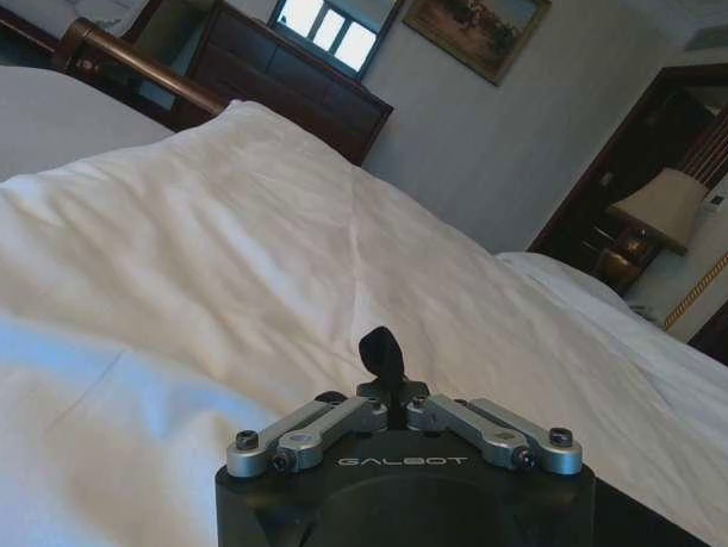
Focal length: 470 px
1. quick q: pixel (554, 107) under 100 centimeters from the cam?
No.
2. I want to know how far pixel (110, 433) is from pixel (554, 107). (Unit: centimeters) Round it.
~374 centimeters
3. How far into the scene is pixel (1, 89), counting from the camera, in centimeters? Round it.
Somewhere near 92 centimeters.
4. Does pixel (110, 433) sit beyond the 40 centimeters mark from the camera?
No.
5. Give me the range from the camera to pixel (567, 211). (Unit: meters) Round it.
Approximately 3.55 meters.
